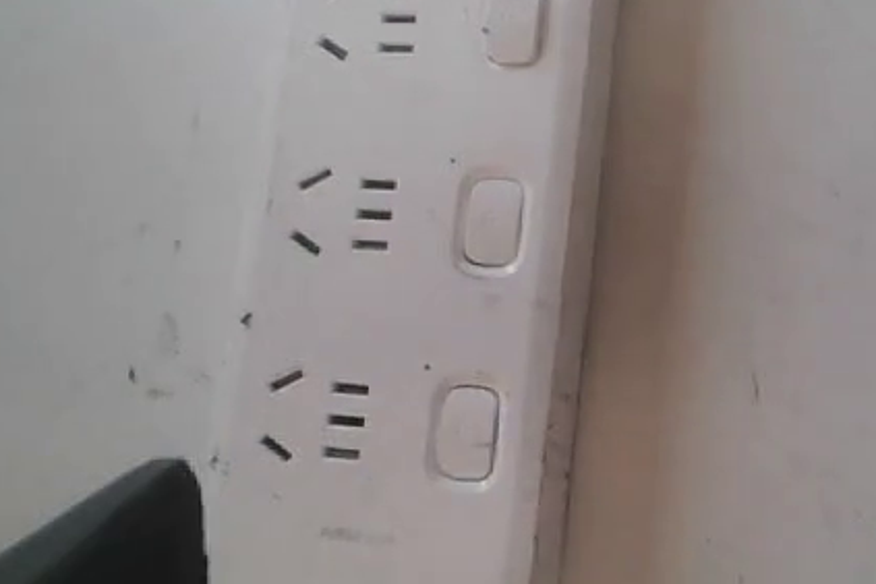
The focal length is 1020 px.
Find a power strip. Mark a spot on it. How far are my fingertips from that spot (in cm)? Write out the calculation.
Where the fingertips would meet: at (594, 532), depth ≈ 12.0 cm
Power strip: at (388, 498), depth ≈ 19.6 cm
Ahead = object depth - fingertip depth = 19.6 - 12.0 = 7.6 cm
Right of the fingertips ≈ -3.8 cm
Down from the fingertips ≈ 1.4 cm
Distance = √(ahead² + right² + down²) = √(7.6² + (-3.8)² + 1.4²) = 8.6 cm
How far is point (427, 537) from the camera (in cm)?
19.4
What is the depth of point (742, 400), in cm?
21.4
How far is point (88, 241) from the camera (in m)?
0.268
